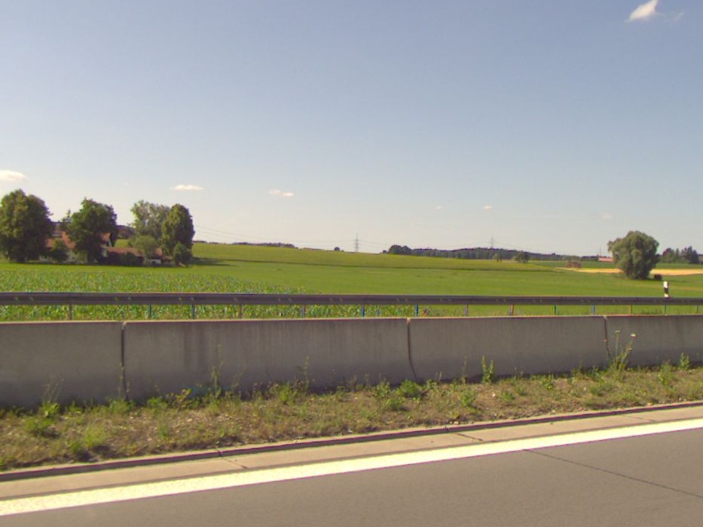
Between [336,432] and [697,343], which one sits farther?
[697,343]

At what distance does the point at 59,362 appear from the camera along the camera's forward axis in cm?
733

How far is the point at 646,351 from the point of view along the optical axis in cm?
1196

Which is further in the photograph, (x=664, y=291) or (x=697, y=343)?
(x=664, y=291)

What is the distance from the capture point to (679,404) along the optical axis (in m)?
9.65

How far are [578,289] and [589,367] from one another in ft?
60.1

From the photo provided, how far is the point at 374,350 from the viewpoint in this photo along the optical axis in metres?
9.33

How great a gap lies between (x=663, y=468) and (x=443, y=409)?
8.00 ft

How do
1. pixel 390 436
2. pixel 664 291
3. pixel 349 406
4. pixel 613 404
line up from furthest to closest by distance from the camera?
1. pixel 664 291
2. pixel 613 404
3. pixel 349 406
4. pixel 390 436

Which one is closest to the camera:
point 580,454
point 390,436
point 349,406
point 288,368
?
point 580,454

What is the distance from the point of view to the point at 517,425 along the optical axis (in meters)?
7.95

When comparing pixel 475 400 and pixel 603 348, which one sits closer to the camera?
pixel 475 400

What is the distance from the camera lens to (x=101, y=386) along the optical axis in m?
7.41

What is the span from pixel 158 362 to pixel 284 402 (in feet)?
4.36

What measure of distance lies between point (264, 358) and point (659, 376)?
5459mm

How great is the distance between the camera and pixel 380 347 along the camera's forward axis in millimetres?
9404

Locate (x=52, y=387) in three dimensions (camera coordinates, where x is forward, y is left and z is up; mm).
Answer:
(7085, 2724, -1092)

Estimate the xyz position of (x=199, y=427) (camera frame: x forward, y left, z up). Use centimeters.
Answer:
(681, 133, -137)

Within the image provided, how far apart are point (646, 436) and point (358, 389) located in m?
2.88

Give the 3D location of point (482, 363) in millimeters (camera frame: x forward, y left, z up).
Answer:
(9784, -1586, -1170)

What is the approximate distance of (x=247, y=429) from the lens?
278 inches

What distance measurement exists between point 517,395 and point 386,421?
2.05 m

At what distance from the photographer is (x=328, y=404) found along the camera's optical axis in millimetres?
7844
